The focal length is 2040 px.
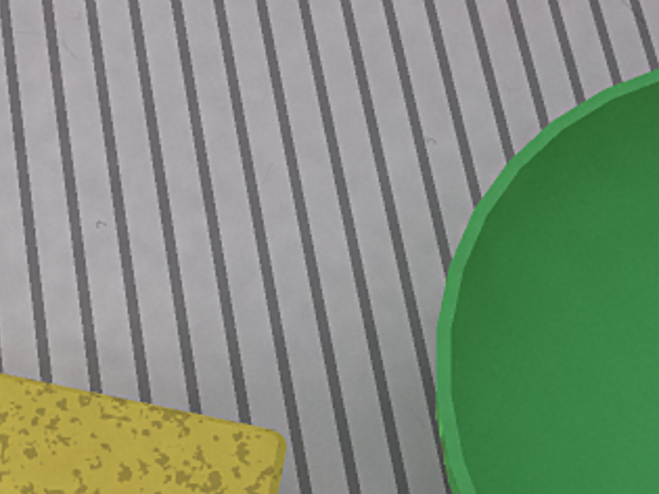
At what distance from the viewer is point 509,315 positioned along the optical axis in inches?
17.91

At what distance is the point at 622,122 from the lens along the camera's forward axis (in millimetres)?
465

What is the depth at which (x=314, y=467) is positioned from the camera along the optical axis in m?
0.452

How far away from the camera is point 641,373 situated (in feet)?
1.544

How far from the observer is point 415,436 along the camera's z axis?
1.508 ft

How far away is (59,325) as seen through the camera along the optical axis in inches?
18.18

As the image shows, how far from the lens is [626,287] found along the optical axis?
476 mm
